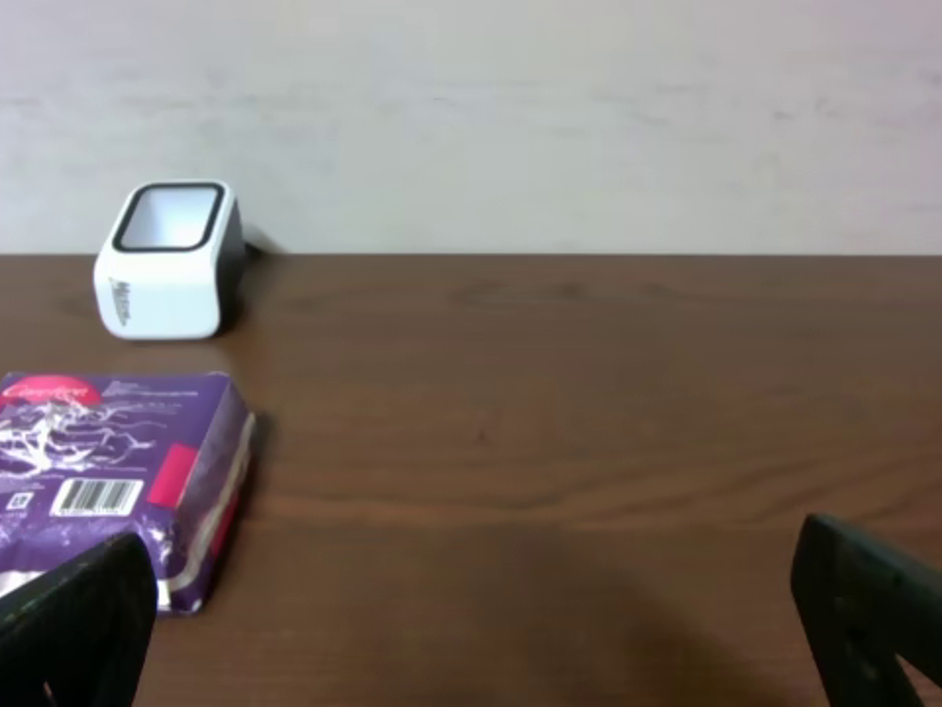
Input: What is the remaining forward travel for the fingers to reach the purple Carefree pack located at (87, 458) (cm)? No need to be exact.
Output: approx. 16cm
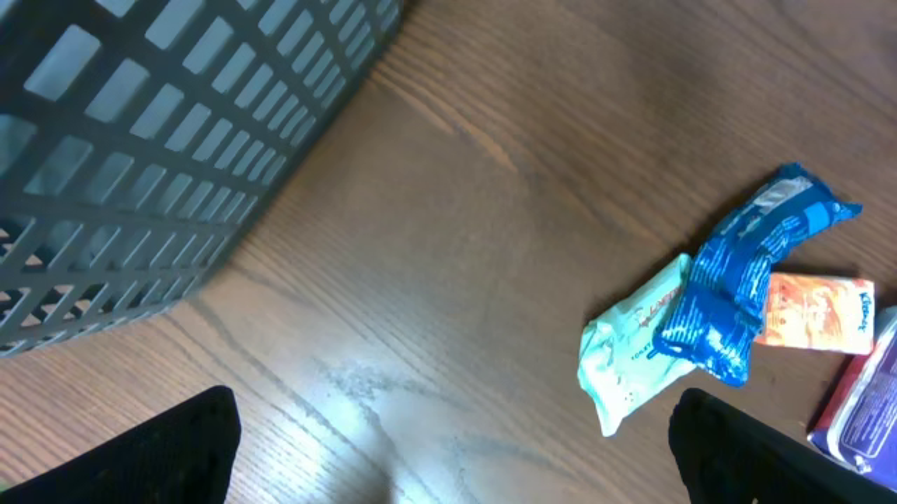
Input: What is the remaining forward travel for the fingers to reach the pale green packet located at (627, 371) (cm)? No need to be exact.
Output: approx. 18cm
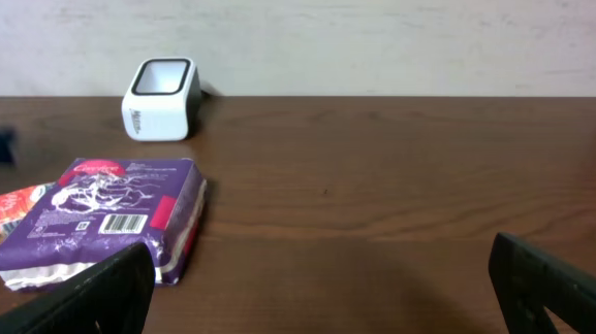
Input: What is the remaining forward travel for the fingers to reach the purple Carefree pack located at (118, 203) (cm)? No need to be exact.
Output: approx. 16cm
